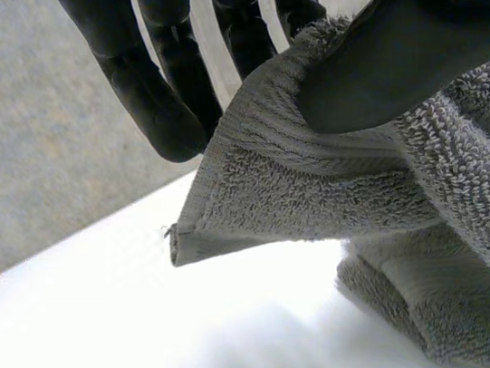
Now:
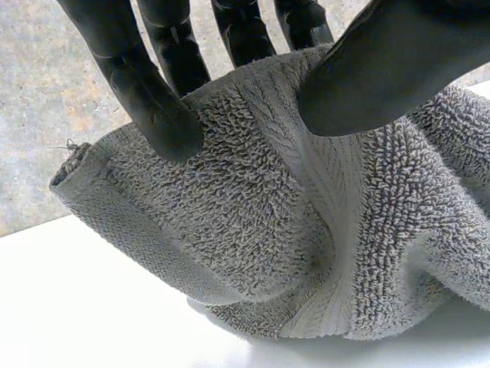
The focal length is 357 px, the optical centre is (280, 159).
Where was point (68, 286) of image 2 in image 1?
[82, 303]
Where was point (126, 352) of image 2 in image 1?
[155, 343]
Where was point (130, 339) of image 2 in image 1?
[156, 332]
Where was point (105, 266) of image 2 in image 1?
[112, 278]
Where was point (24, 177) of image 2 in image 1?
[7, 212]
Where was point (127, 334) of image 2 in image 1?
[152, 330]
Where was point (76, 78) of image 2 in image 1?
[43, 107]
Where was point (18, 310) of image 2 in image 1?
[39, 334]
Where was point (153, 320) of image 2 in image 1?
[172, 313]
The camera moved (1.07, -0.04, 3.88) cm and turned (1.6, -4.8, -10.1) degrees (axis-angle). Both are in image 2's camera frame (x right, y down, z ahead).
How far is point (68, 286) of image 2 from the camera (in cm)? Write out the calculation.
Same point in image 1: (82, 303)
Lens distortion: small
With the camera's turn undone = (82, 303) rotated by (-1.6, 4.8, 10.1) degrees = (96, 275)
Shift in x = 96 - 68 = 28 px
Pixels from centre = 96 - 280 = -184 px
Depth = (focal length * move right - pixels from centre * move ahead) / shift = (357 * 1.07 - (-184) * 3.88) / 28 = (381.99 - (-713.92)) / 28 = 1095.91 / 28 = 39.1 cm
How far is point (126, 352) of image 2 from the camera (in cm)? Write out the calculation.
Same point in image 1: (155, 343)
Lens distortion: small
With the camera's turn undone = (155, 343) rotated by (-1.6, 4.8, 10.1) degrees = (156, 328)
Shift in x = 156 - 126 = 30 px
Pixels from centre = 156 - 280 = -124 px
Depth = (focal length * move right - pixels from centre * move ahead) / shift = (357 * 1.07 - (-124) * 3.88) / 30 = (381.99 - (-481.12)) / 30 = 863.11 / 30 = 28.8 cm
